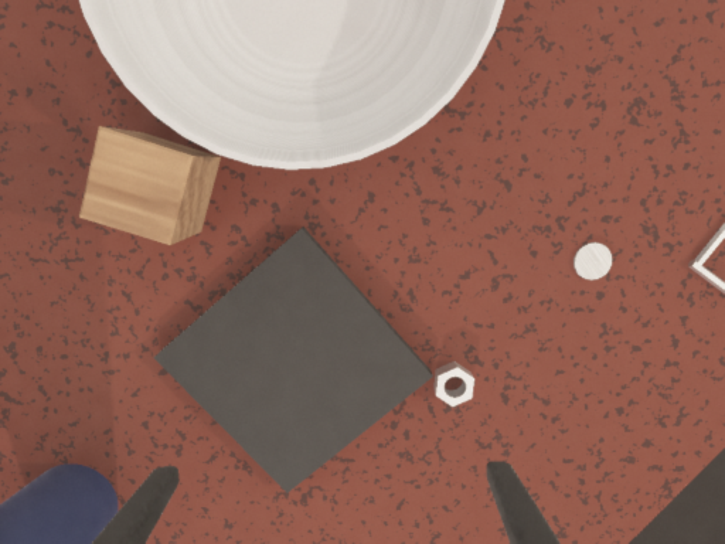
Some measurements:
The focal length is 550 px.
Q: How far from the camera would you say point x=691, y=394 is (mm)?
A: Its depth is about 307 millimeters.
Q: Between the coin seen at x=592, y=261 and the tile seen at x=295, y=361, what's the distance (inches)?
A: Roughly 6.5 inches in a straight line.
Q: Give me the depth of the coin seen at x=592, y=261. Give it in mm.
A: Around 290 millimeters.
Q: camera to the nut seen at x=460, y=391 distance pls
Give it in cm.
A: The depth is 29.9 centimeters.
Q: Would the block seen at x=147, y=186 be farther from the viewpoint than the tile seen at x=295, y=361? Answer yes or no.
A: no
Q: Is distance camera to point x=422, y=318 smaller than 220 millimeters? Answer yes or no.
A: no
